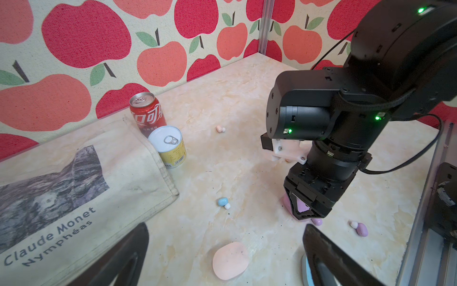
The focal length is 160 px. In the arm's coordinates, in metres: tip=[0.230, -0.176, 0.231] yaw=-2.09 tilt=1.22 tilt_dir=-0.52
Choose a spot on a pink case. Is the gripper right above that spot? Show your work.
Pink case: pixel (230, 260)
Going straight down, the gripper lands at: (224, 272)
Offset right in the picture ≈ 0.008 m
Offset up in the picture ≈ 0.014 m
Picture right, in the arm's axes = (cos(yaw), sin(yaw)) = (cos(-2.09), sin(-2.09)) = (-0.496, -0.868)
Picture up, in the arm's axes = (-sin(yaw), cos(yaw)) = (0.868, -0.496)
Move = offset right * picture right + offset up * picture up = 0.008 * (-0.496, -0.868) + 0.014 * (0.868, -0.496) = (0.008, -0.014) m
New position = tip + move = (0.230, -0.176) + (0.008, -0.014) = (0.238, -0.190) m
Distance to move = sqrt(0.008^2 + (-0.014)^2) = 0.016 m
Lined up (within 0.02 m)? 0.016 < 0.02, so yes
